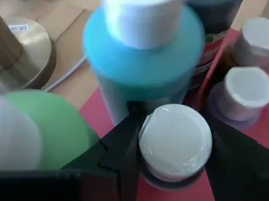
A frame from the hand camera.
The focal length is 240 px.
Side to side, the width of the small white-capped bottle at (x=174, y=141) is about 2.7 centimeters.
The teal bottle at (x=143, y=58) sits 8.5 centimeters from the camera.
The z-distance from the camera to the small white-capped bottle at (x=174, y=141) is 8.8 centimeters.
